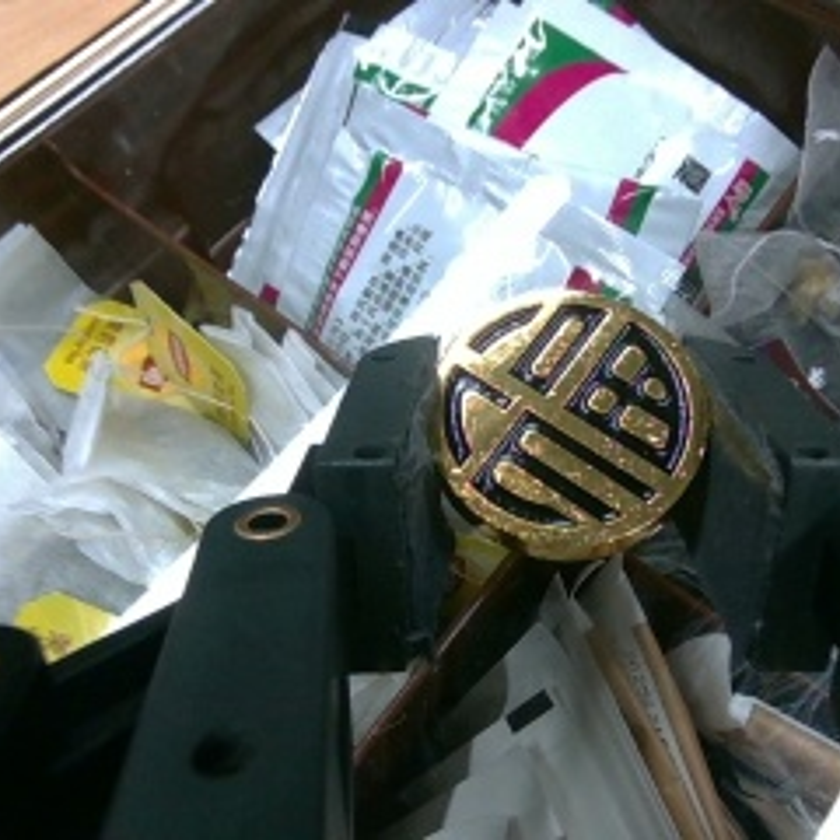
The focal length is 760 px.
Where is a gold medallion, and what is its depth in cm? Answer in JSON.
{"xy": [572, 418], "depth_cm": 9.3}
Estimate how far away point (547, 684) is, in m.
0.11
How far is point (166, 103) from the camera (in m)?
0.17
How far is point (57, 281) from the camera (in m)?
0.16
